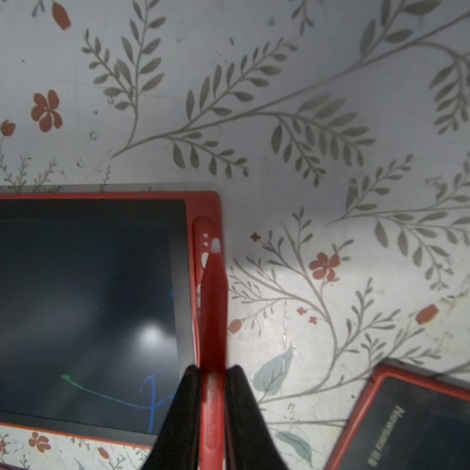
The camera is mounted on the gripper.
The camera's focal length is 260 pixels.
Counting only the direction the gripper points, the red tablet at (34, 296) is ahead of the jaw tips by 5 cm.
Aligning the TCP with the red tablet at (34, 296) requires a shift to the left.
